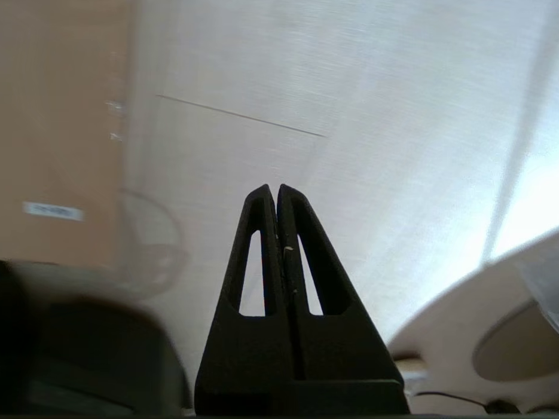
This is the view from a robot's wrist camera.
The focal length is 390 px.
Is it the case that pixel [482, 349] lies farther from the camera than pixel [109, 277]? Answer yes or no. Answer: yes
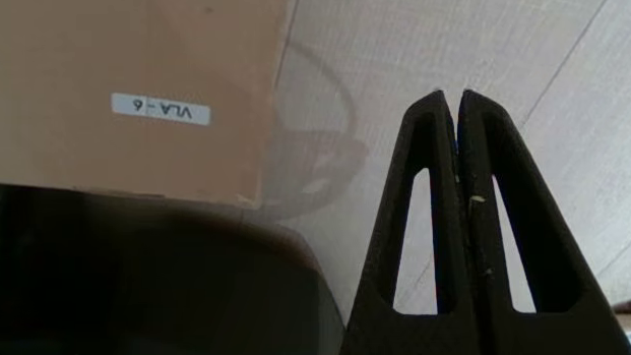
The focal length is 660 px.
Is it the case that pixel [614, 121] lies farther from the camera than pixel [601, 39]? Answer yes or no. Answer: yes
